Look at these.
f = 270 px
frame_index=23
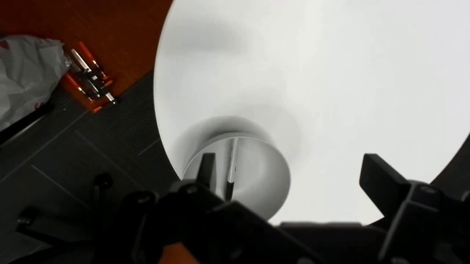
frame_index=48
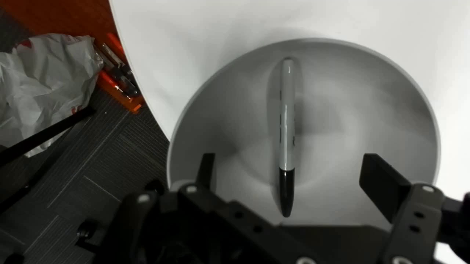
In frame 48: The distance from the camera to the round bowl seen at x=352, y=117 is 8.6 in.
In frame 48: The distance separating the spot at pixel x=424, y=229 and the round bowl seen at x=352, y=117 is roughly 5.6 in.
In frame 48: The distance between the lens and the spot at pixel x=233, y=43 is 8.0 in.
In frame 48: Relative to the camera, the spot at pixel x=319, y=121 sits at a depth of 8.8 in.
